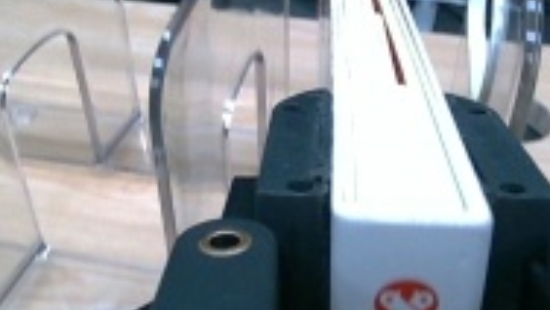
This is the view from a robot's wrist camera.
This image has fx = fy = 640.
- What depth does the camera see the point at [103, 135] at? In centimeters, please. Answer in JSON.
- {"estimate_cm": 30.1}
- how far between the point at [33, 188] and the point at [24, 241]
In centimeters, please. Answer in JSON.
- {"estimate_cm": 5.5}
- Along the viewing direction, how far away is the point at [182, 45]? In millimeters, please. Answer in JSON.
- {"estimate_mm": 156}
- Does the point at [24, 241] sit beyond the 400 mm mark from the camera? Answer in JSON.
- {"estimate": false}
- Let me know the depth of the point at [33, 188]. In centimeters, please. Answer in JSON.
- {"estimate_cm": 29.9}
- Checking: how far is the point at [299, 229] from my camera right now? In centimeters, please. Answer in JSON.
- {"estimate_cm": 7.9}
